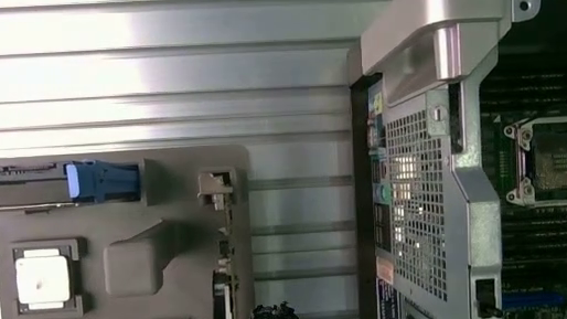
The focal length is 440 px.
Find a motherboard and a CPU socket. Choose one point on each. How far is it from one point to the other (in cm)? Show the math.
Motherboard: at (544, 102), depth ≈ 36.3 cm
CPU socket: at (560, 150), depth ≈ 36.5 cm
Difference across the image ≈ 4.4 cm
Depth difference = 36.5 - 36.3 = 0.2 cm
Total distance = sqrt(difference across the image^2 + depth difference^2) = sqrt(4.4^2 + 0.2^2) = 4.4 cm
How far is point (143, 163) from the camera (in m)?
0.33
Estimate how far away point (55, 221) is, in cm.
36.7
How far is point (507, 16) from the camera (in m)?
0.21
